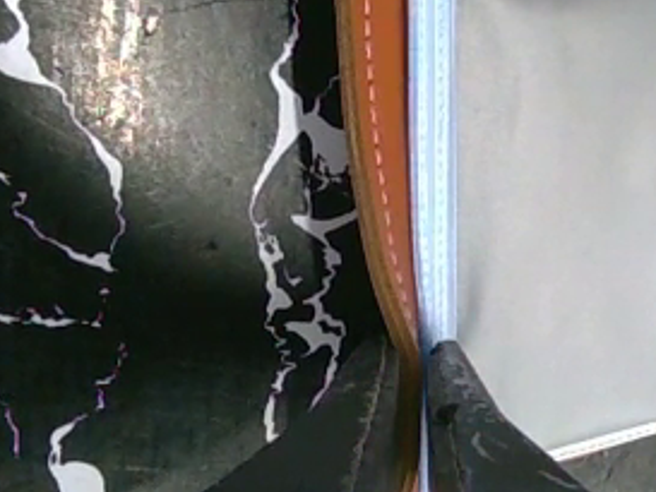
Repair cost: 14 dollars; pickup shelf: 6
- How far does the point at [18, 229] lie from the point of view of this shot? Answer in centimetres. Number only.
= 12.7
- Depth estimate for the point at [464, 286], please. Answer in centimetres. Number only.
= 14.7
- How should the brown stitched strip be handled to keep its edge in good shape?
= Hold it gently and avoid creasing or scraping its edge.
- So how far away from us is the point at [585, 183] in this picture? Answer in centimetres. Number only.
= 15.0
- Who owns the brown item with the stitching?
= The photo can't tell.
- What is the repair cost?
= 14 dollars
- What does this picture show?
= Dark gripper jaws are closed around the edges of a brown stitched strip and a light blue strip, with a black surface with white veins on the left and a pale grey panel on the right.
